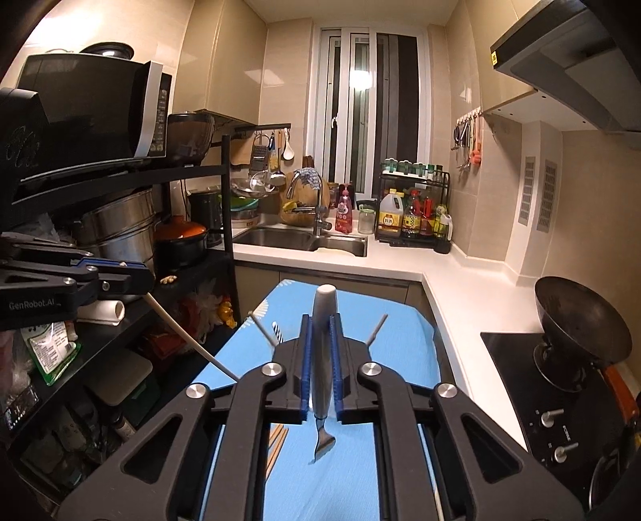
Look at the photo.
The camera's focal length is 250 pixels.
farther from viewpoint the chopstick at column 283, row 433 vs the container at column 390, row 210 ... the container
